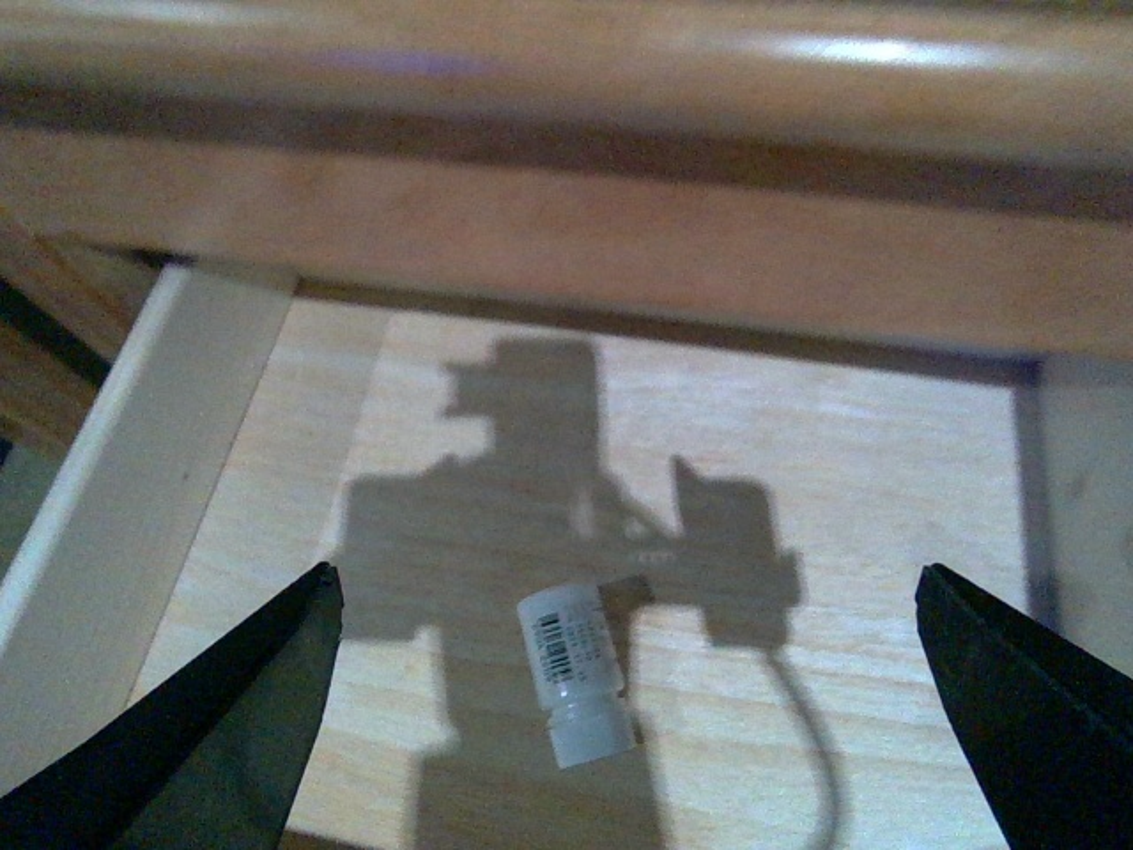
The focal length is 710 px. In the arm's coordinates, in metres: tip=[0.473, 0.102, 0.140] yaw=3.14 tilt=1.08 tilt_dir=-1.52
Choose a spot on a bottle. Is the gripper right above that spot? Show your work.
Bottle: at (574, 673)
Spot straight below the gripper: (633, 743)
Offset right in the image ≈ -0.018 m
Offset up in the image ≈ 0.021 m
Image right, in the arm's axes = (cos(yaw), sin(yaw)) = (cos(3.14), sin(3.14)) = (-1.000, 0.002)
Image up, in the arm's axes = (-sin(yaw), cos(yaw)) = (-0.002, -1.000)
Move = offset right * image right + offset up * image up = -0.018 * (-1.000, 0.002) + 0.021 * (-0.002, -1.000) = (0.018, -0.021) m
New position = tip + move = (0.473, 0.102) + (0.018, -0.021) = (0.491, 0.081) m
Distance to move = sqrt(0.018^2 + (-0.021)^2) = 0.028 m
Lined up (within 0.02 m)? 0.028 >= 0.02, so no
